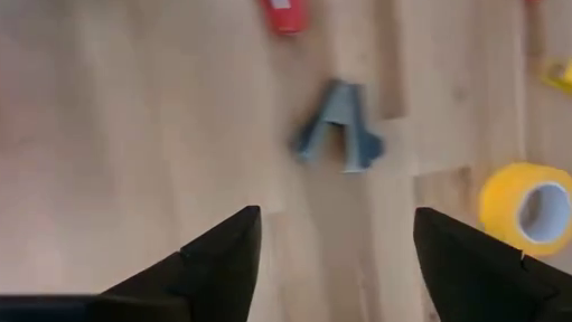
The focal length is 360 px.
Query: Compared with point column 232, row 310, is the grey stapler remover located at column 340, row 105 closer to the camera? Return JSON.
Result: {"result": false}
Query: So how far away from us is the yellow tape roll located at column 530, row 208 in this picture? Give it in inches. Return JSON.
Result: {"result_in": 9.4}
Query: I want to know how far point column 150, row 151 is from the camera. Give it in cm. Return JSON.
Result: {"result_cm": 21.7}
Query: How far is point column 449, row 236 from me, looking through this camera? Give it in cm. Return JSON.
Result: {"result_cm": 8.3}
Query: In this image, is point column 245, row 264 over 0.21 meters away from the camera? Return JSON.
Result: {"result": false}
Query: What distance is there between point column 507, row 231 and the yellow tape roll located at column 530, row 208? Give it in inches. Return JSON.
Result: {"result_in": 1.1}
